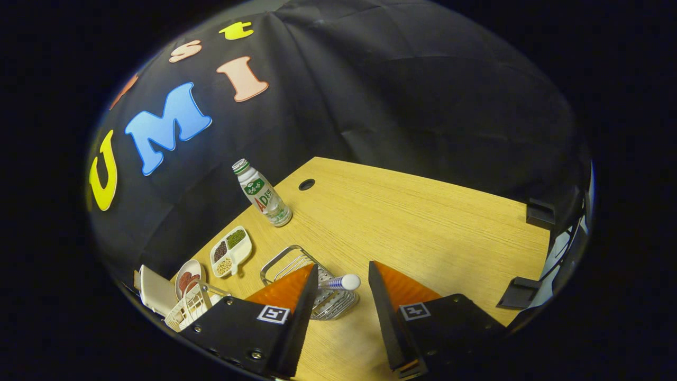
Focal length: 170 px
pixel (422, 213) or the bottle at (263, 194) farther away: The bottle at (263, 194).
the wooden table at (423, 223) camera distance: 10.9 inches.
pixel (354, 225) z-depth: 13.3 inches.
pixel (292, 209) depth: 18.1 inches.
real distance the bottle at (263, 194) to the wooden table at (423, 223): 12.8 inches.
straight-line distance pixel (204, 205) to pixel (391, 126): 34.7 inches.
pixel (204, 205) depth from viewpoint: 21.0 inches.
pixel (336, 307) depth estimate: 6.7 inches.
